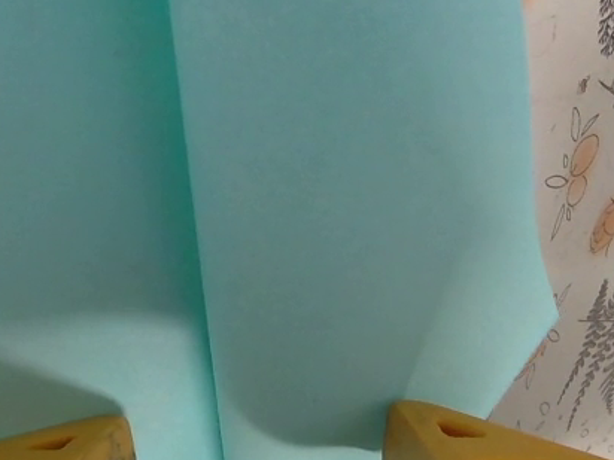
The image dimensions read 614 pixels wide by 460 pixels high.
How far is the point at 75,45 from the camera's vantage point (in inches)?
2.52

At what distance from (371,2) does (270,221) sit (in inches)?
1.33

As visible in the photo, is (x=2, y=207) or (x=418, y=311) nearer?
(x=2, y=207)

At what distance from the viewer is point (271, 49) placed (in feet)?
0.252

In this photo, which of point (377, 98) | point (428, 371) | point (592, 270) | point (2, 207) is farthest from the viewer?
point (592, 270)

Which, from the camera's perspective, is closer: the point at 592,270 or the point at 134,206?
the point at 134,206

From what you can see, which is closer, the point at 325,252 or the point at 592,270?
the point at 325,252

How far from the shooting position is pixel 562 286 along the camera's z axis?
7.27 inches

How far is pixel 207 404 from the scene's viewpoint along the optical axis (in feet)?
0.324

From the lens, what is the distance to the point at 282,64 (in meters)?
0.078

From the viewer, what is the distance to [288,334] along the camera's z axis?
0.313ft

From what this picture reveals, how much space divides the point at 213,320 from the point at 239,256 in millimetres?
12

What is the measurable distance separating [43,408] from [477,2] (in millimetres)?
89

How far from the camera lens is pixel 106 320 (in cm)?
8.1

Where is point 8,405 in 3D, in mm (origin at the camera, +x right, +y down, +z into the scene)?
(-40, 24, 76)

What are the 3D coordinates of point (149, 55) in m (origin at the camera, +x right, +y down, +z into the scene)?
(-0.019, -0.022, 0.070)

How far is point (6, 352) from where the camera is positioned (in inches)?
2.86

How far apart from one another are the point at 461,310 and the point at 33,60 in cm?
8.4

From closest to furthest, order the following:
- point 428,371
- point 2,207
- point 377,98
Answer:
point 2,207
point 377,98
point 428,371

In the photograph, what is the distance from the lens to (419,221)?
0.327 ft

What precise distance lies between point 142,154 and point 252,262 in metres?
0.024

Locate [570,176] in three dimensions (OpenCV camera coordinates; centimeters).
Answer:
(6.7, -1.4, 15.9)
